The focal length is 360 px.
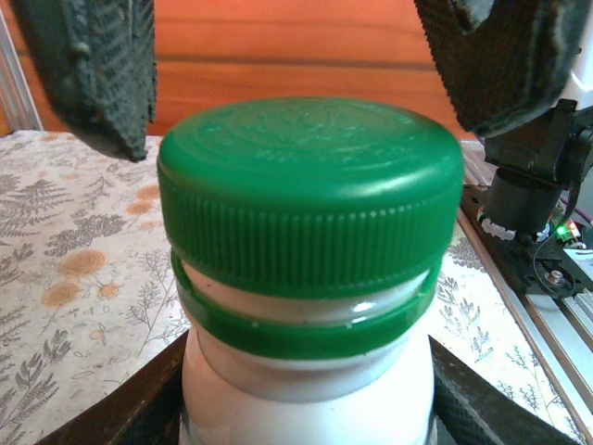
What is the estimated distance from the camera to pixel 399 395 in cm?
6.2

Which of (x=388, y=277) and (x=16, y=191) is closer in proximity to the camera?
(x=388, y=277)

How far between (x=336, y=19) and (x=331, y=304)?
2.042 ft

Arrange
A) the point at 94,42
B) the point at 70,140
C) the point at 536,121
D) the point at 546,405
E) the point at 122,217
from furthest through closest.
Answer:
1. the point at 70,140
2. the point at 122,217
3. the point at 536,121
4. the point at 546,405
5. the point at 94,42

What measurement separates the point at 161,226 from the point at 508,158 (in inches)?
14.13

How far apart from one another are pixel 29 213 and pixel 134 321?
23.7cm

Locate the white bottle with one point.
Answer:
[306, 394]

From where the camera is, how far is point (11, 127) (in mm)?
673

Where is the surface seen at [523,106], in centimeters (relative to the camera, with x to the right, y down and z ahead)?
(2.9, -1.5, 4.5)

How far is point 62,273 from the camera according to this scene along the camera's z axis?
327 millimetres

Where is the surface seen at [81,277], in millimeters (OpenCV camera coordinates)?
(-194, 50, 322)

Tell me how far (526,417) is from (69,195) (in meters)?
0.511

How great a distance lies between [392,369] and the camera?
62mm

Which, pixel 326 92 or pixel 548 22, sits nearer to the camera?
pixel 548 22

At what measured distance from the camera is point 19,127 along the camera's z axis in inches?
26.58

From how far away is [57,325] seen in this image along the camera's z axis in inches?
10.84

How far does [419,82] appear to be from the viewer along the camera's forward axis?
0.618 metres

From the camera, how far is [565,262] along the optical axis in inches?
13.48
